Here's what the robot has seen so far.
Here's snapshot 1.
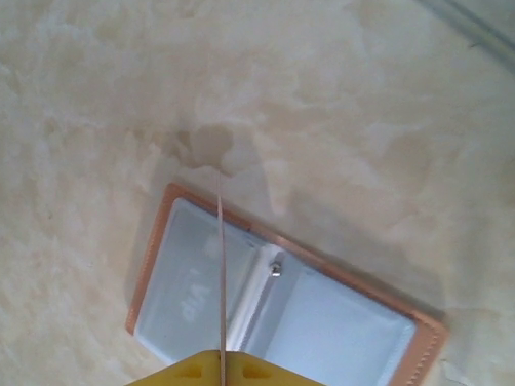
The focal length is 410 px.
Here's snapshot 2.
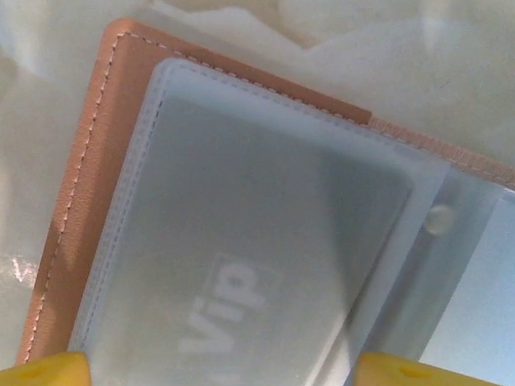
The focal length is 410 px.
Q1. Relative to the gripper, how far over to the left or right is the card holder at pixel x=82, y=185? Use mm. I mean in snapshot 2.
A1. Estimate: 32 millimetres to the left.

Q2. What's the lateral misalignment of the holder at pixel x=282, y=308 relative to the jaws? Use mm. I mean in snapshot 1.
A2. Just about 30 millimetres to the right.

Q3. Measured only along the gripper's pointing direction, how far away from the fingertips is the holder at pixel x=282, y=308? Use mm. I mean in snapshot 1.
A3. Estimated 88 millimetres.

